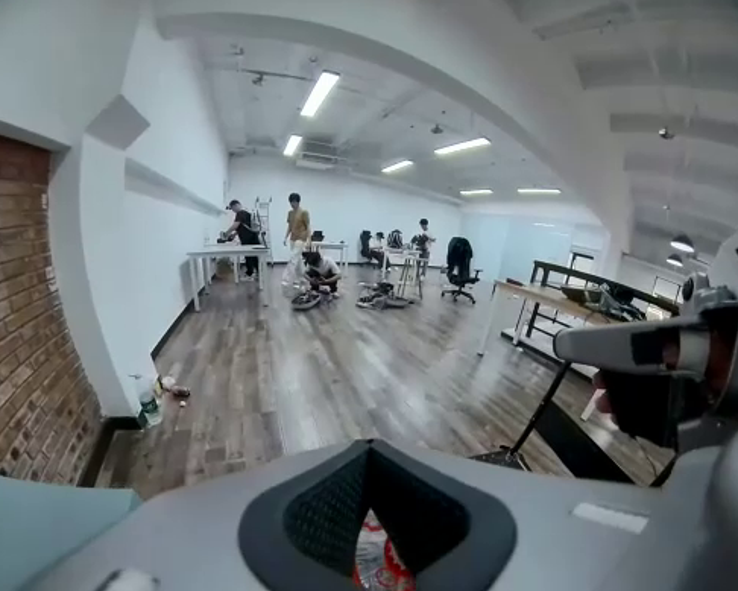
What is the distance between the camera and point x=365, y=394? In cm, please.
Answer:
138.4 centimetres or so.
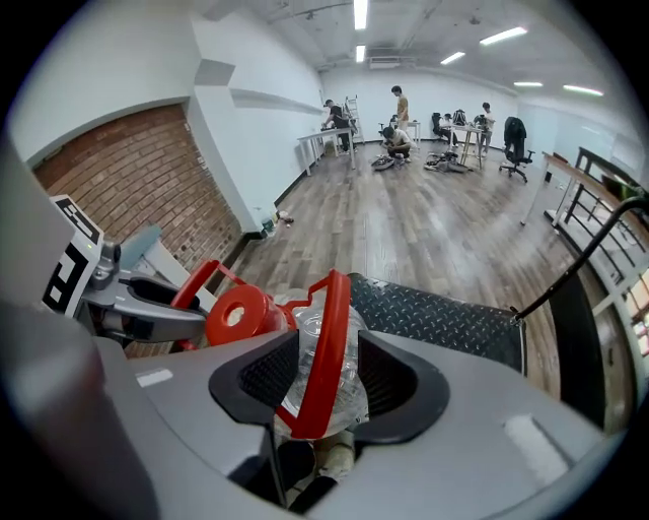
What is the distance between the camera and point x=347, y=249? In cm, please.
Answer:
112.2 centimetres or so.
